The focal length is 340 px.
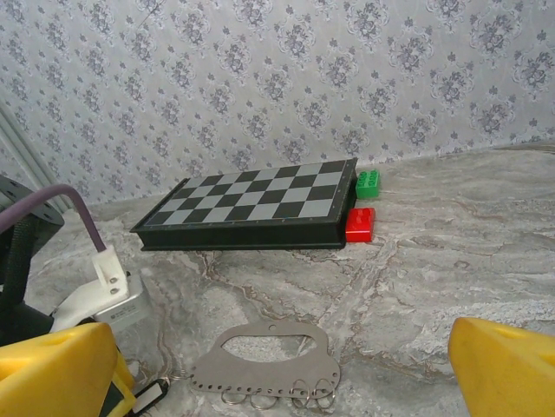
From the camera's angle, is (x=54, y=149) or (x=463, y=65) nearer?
(x=463, y=65)

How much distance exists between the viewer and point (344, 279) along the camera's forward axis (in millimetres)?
394

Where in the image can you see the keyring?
(264, 369)

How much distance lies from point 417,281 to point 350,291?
7.1 cm

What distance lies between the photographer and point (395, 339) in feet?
1.019

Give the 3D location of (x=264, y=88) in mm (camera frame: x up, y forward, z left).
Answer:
(221, 621, 27)

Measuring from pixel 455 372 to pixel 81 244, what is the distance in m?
0.734

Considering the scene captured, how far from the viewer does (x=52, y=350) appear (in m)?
0.075

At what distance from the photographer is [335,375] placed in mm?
298

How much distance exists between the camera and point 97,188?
2.841ft

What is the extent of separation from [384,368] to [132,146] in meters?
0.695

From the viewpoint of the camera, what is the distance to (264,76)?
24.03 inches

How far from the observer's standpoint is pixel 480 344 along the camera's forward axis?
0.081 metres

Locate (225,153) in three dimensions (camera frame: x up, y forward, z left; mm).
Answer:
(117, 715, 113)

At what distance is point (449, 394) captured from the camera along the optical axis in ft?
0.849

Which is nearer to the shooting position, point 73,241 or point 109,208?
point 73,241

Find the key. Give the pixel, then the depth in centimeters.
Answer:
(149, 398), 32.8 centimeters

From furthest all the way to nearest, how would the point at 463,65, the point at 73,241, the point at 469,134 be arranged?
the point at 73,241 > the point at 469,134 > the point at 463,65
